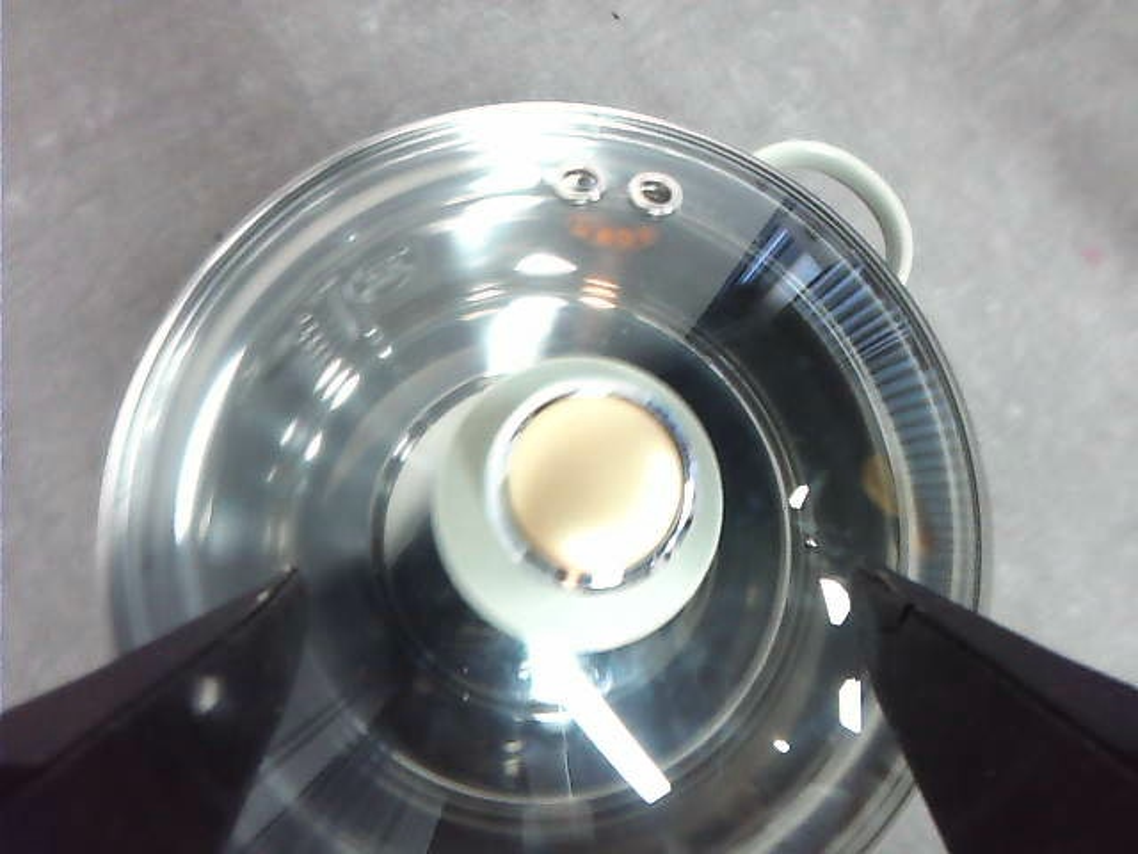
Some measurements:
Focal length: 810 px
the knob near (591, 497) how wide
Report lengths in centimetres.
3.8 centimetres
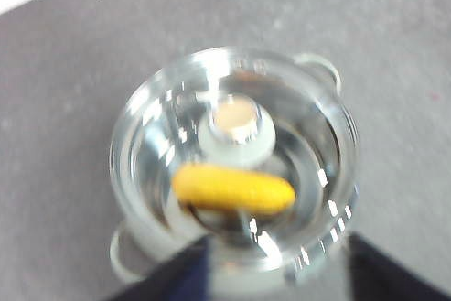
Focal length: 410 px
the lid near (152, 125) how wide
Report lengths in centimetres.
23.8 centimetres
